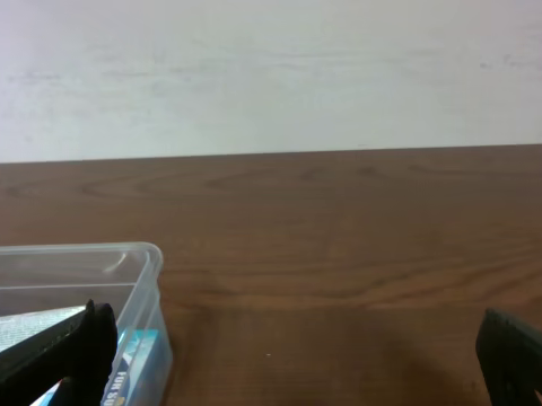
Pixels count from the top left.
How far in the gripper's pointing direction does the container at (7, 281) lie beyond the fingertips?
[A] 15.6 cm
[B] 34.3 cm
A
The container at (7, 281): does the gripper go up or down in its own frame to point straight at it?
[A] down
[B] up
A
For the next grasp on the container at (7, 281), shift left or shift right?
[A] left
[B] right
A
